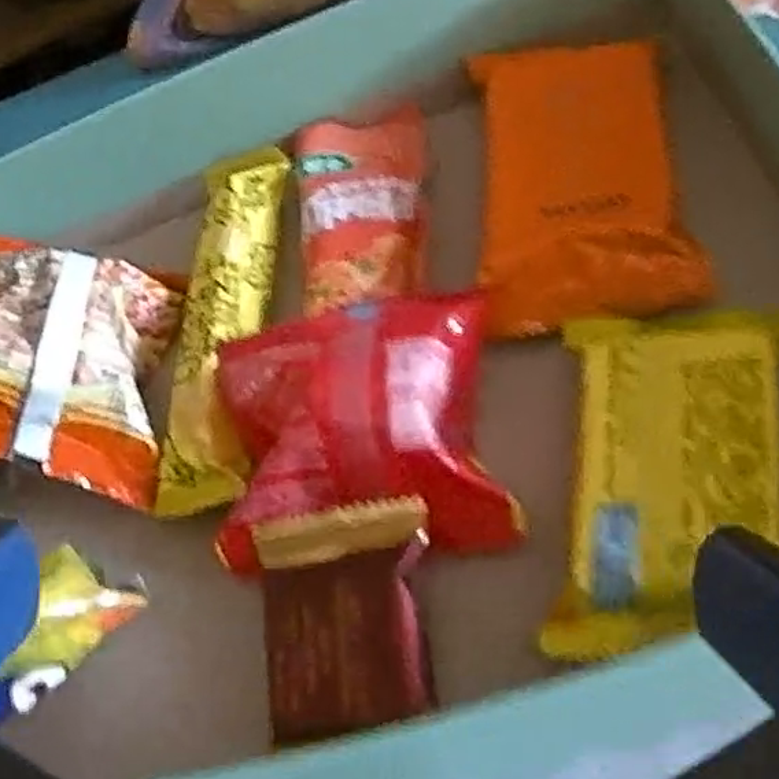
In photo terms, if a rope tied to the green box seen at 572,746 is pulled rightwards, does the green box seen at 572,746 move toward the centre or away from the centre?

Away from the centre.

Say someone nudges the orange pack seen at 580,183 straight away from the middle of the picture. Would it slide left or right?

Right.

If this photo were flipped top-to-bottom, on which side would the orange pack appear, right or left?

Right.

